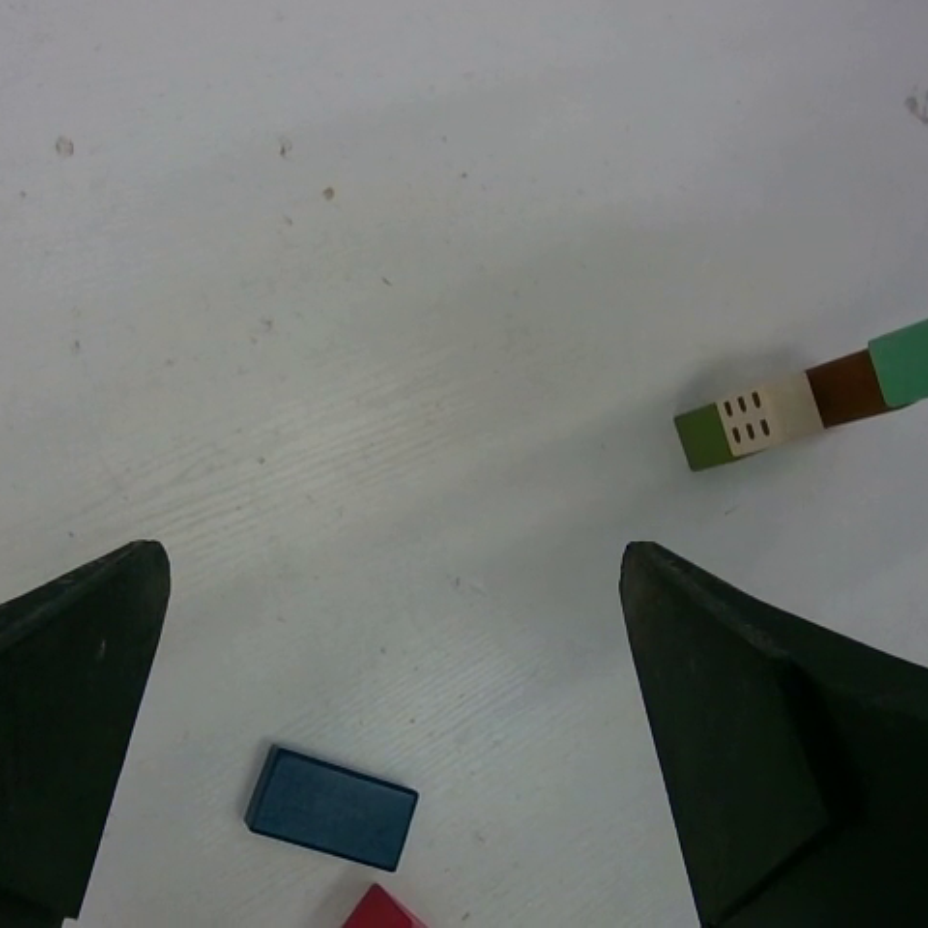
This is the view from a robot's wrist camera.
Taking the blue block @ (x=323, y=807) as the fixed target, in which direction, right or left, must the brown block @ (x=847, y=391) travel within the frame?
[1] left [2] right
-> 1
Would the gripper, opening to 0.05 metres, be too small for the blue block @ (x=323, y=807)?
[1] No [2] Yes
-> 1
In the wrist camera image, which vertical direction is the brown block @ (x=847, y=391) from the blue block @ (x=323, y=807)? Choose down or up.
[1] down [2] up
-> 2
